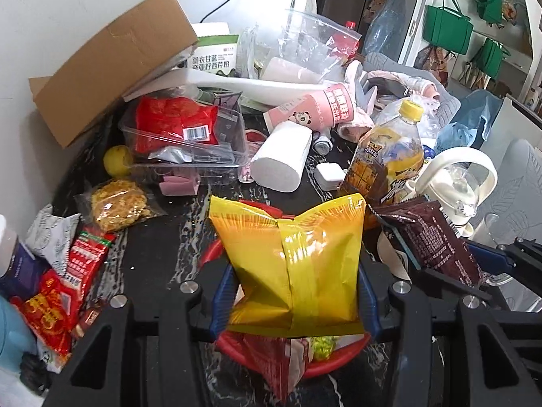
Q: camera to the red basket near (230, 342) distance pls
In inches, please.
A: approximately 6.4in
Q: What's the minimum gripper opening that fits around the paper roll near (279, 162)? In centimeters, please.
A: approximately 7.4cm
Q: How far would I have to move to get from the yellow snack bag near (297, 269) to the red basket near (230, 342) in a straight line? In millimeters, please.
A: approximately 137mm
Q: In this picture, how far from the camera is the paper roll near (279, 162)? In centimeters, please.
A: approximately 36.4cm
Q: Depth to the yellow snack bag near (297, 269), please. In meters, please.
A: approximately 0.085m
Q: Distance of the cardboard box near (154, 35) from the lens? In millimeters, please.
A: approximately 221mm
